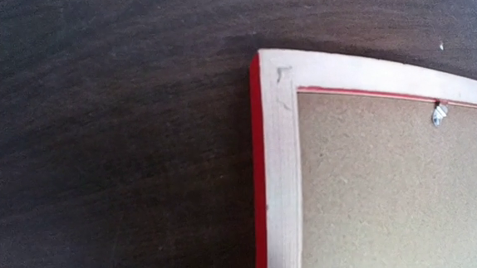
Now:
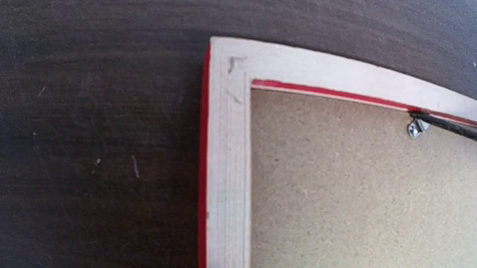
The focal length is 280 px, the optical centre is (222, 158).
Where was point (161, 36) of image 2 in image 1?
[36, 192]
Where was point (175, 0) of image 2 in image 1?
[36, 148]
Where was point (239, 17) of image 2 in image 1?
[94, 146]
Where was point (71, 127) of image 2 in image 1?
out of view
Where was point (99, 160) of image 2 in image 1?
out of view
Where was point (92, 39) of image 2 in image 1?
out of view
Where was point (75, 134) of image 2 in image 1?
out of view
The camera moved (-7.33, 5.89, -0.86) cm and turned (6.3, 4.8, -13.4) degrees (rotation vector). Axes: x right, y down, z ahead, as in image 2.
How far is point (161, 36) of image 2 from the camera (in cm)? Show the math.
In image 1: (36, 192)
Lens distortion: too large to triangulate
Depth ≈ 11.1 cm
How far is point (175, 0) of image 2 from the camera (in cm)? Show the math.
In image 1: (36, 148)
Lens distortion: too large to triangulate
Depth ≈ 11.4 cm
